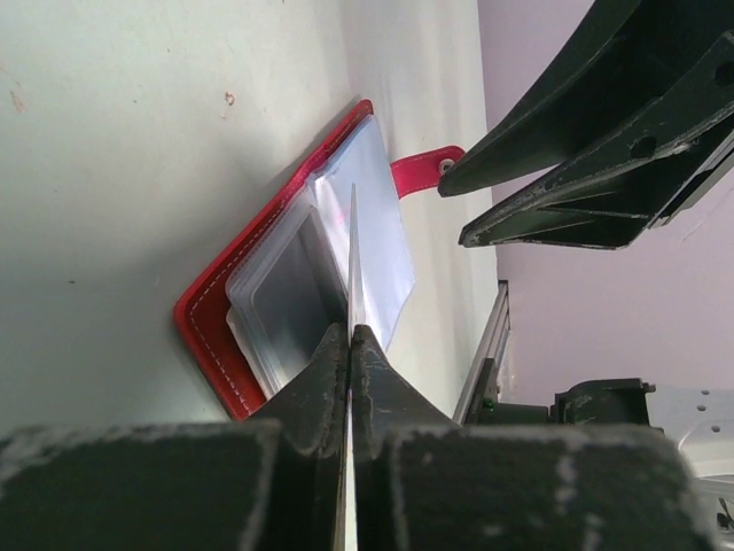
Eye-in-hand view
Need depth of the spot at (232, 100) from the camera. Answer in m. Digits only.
0.147
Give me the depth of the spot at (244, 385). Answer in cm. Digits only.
13.9
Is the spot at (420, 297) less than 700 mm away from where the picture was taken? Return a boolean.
True
